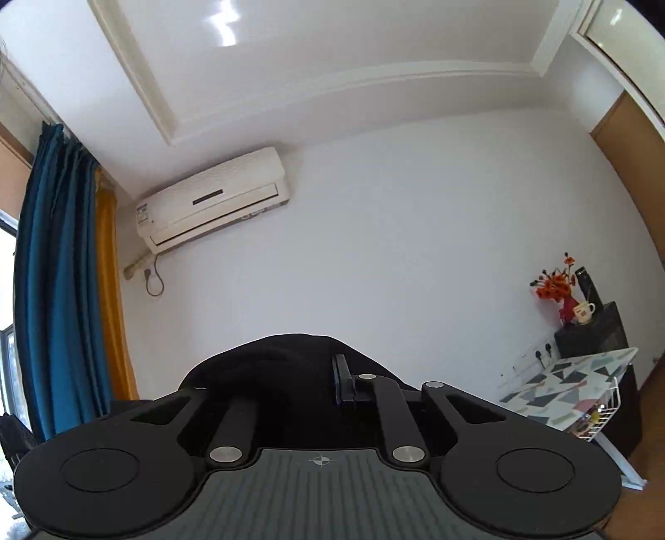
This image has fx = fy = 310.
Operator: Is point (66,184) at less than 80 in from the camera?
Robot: Yes.
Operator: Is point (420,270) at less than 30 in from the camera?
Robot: No.
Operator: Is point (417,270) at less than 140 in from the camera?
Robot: Yes.
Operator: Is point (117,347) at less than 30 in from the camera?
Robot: No.
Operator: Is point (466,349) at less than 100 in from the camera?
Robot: Yes.
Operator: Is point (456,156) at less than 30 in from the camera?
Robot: No.
